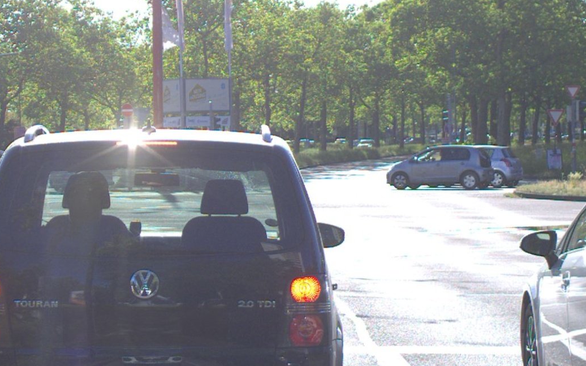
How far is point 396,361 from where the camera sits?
14447 millimetres

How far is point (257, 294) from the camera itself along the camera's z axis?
26.3 feet

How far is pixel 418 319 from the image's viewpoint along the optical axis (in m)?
18.1

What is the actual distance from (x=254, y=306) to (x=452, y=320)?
10.2m

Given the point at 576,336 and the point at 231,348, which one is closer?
the point at 231,348

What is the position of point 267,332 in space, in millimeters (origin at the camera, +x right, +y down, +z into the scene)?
(-103, 612, 7967)

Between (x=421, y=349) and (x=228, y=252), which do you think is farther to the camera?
(x=421, y=349)

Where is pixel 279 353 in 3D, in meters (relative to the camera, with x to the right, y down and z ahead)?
(-0.06, 0.70, 7.95)

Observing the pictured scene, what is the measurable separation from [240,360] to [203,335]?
0.63 feet

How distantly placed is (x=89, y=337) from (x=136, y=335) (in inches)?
7.6

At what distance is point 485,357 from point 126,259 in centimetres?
560

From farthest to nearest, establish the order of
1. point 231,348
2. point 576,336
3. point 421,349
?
1. point 421,349
2. point 576,336
3. point 231,348

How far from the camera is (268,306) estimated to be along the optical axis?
8.03m

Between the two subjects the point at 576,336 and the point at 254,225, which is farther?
the point at 576,336

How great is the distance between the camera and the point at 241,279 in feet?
26.4

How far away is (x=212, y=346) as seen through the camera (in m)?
8.05

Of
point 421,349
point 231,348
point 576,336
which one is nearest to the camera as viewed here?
point 231,348

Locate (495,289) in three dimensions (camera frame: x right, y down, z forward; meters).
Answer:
(2.30, 1.20, 22.19)

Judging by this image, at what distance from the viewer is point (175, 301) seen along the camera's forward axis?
26.2 feet

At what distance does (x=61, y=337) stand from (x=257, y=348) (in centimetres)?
81

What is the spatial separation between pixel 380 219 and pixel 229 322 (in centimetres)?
3433

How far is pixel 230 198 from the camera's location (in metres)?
8.16

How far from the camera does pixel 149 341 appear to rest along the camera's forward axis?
7.97 m
